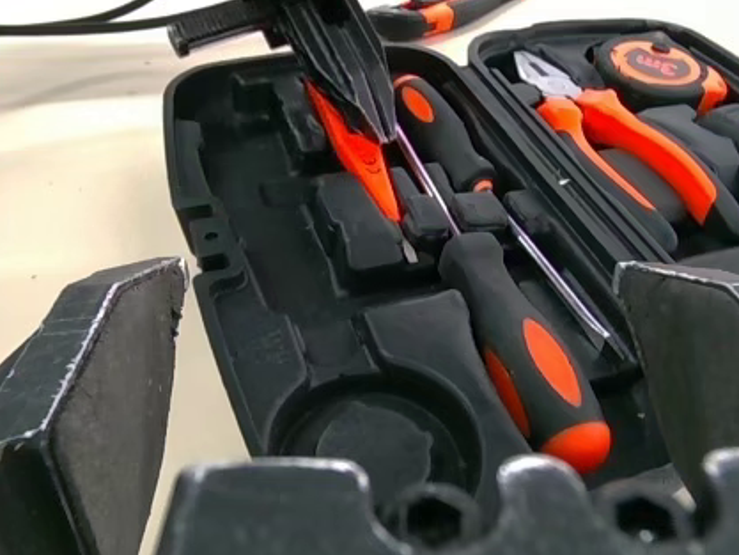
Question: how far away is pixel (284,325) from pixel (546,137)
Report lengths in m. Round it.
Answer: 0.15 m

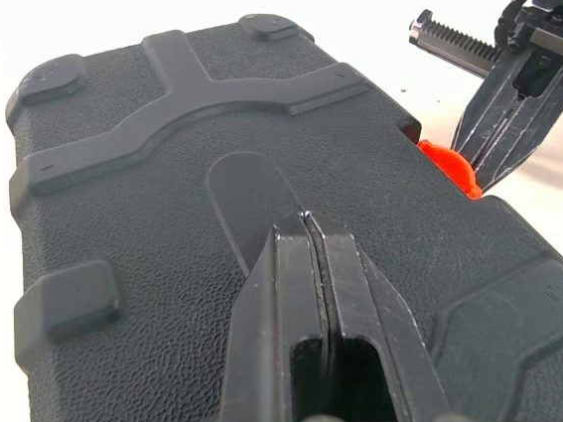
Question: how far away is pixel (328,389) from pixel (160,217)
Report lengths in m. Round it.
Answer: 0.08 m

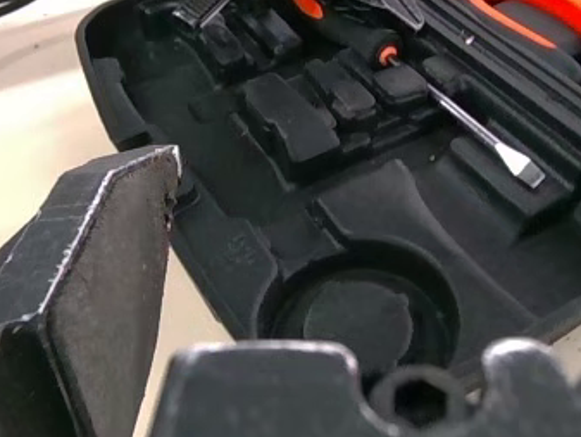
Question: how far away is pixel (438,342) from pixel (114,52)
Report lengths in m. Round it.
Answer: 0.20 m

